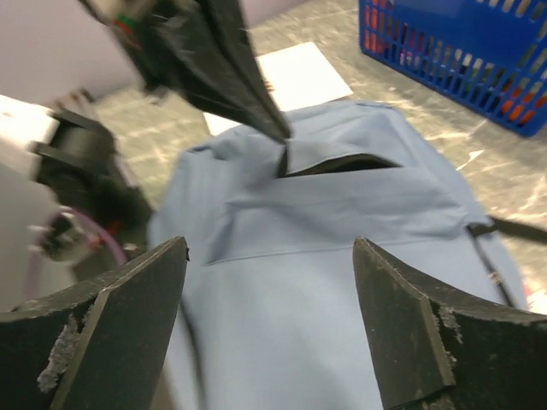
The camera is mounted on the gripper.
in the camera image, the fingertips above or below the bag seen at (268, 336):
above
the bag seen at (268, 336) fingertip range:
5.6 inches
